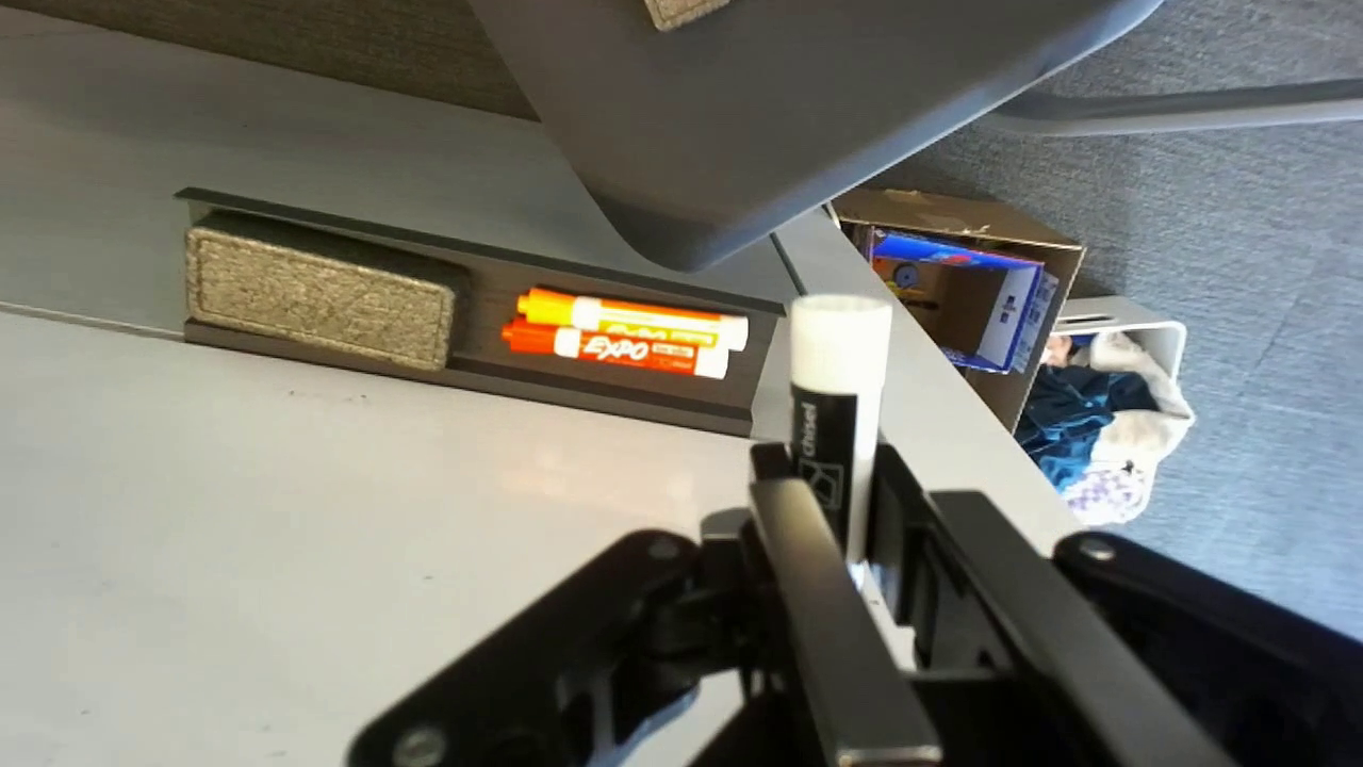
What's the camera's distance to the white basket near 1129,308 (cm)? Estimated at 138.9 centimeters.
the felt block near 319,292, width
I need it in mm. About 58 millimeters.
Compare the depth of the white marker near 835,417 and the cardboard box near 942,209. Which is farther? The cardboard box is more distant.
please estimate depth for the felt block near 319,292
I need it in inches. The depth is 15.3 inches.
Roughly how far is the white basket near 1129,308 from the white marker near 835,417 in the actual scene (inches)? I get 57.7 inches.
